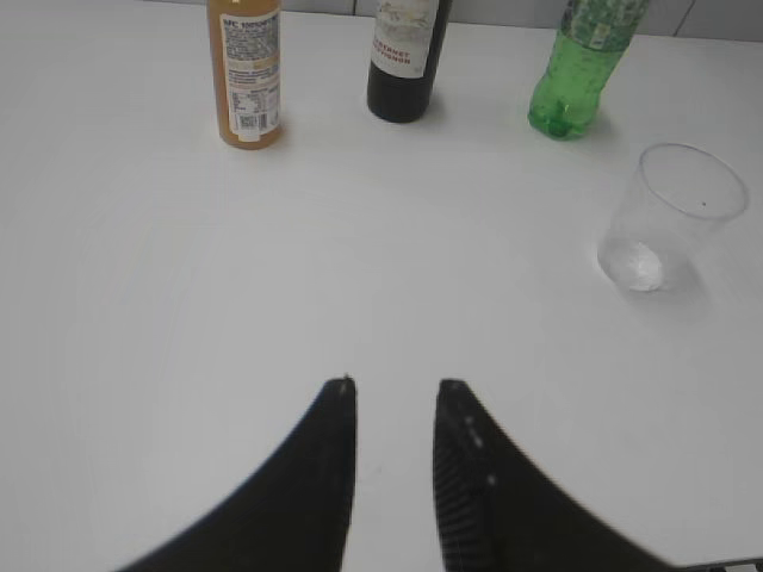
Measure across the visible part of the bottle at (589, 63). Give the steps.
Physical span ≈ 5.1 cm
Edge pixels: (555, 47), (609, 73)
Span in the image = √((609 - 555)² + (73 - 47)²) = 60 px
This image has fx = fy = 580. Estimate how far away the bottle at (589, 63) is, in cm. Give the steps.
Distance = focal length · physical span / span in the image = 580 · 5.1 / 60 = 49.3 cm
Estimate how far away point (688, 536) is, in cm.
32.3
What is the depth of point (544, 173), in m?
0.51
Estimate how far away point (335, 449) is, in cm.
9.0
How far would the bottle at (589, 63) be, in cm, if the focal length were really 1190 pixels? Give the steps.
Distance = focal length · physical span / span in the image = 1190 · 5.1 / 60 = 101.2 cm
